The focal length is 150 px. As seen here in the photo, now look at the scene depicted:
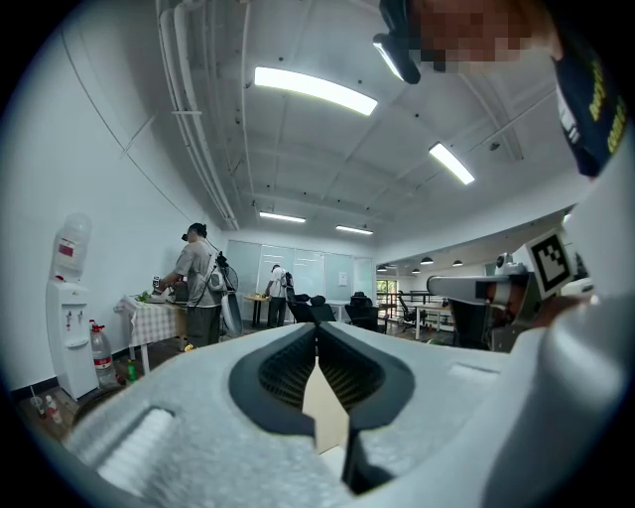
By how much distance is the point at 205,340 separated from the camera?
110.8cm

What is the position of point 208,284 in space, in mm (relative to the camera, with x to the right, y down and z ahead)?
(-998, 314, 1211)

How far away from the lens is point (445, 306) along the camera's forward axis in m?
2.368

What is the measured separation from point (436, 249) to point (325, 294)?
3.580 metres

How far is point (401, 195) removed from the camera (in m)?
3.870

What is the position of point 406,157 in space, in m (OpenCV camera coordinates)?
(1.904, -1.974, 2.578)

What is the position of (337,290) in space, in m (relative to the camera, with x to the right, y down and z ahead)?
(0.751, 1.355, 5.006)

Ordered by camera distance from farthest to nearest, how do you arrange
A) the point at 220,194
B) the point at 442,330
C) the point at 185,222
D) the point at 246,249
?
the point at 246,249, the point at 442,330, the point at 220,194, the point at 185,222

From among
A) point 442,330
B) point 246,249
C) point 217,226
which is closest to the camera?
point 442,330

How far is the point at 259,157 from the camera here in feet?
9.345

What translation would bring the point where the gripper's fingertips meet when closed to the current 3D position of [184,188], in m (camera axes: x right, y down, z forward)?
(-2.279, -1.137, 1.868)

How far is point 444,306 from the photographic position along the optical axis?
7.853ft

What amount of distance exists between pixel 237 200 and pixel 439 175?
5197 millimetres

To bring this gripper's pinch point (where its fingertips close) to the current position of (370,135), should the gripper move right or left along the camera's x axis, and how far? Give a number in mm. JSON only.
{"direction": "right", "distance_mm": 988}

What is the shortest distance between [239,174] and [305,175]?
5.349 feet

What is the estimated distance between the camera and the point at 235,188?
10.490 feet

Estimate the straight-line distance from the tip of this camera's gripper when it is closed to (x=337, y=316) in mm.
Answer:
3986

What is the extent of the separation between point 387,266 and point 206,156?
6.356m

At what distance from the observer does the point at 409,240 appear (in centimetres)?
437.6

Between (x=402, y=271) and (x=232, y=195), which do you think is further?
(x=402, y=271)

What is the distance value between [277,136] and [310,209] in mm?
2588

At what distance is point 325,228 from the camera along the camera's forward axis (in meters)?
5.360

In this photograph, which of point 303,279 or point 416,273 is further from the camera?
point 416,273

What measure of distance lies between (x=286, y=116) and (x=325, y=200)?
2.593 meters

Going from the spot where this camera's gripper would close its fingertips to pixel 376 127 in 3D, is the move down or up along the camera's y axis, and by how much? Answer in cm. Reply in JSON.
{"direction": "up", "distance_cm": 219.7}

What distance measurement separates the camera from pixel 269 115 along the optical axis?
6.407ft

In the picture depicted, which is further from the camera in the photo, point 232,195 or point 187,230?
point 232,195
